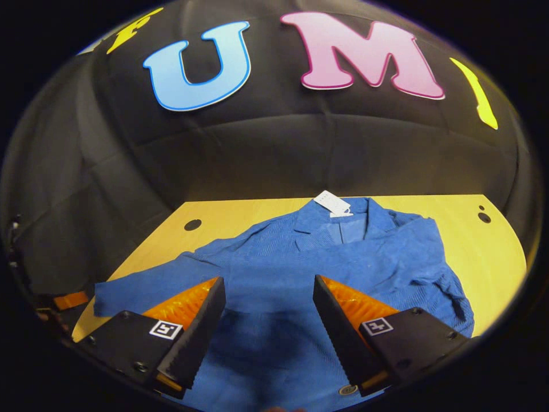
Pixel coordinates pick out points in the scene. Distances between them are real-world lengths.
### How much is the distance from point column 235, row 95 to point column 388, row 246? A rough figure will do.
483 mm

### Depth to point column 191, row 323, please. A rough figure will do.
70 mm

### I want to know how far point column 230, row 152 is from the camera. A rough figure will do.
454 mm

### Work out which of point column 388, row 246 and point column 155, row 244 is closer to the camera.
point column 388, row 246

### If I'm looking through this camera, how far away is point column 242, row 301? A rough figure will do.
240 mm

### depth check: point column 368, row 260 vs point column 235, row 95, which is farther
point column 235, row 95

